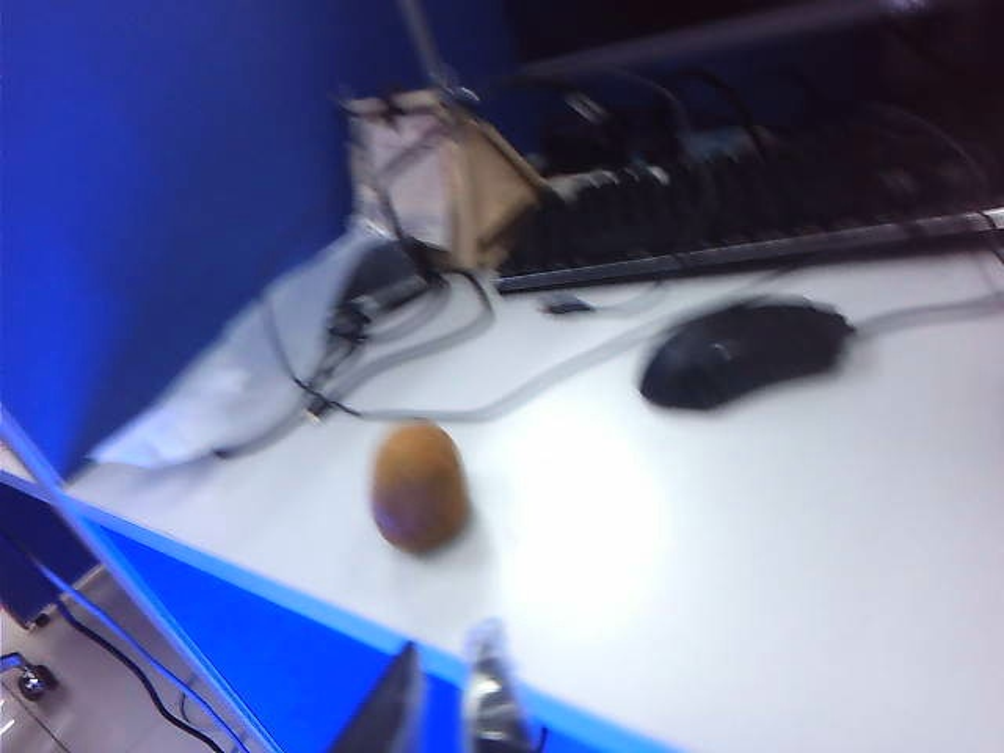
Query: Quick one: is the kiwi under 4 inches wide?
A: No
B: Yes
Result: B
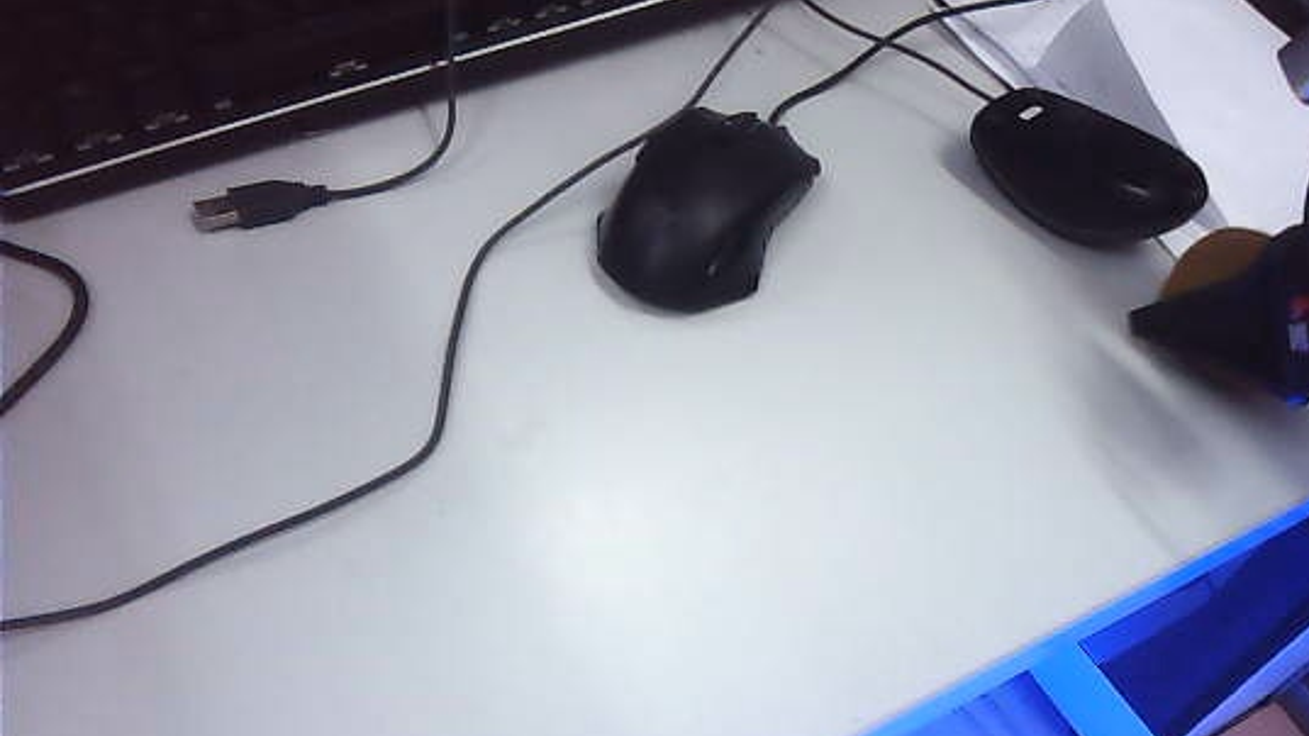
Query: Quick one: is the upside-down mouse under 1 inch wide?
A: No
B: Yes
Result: A
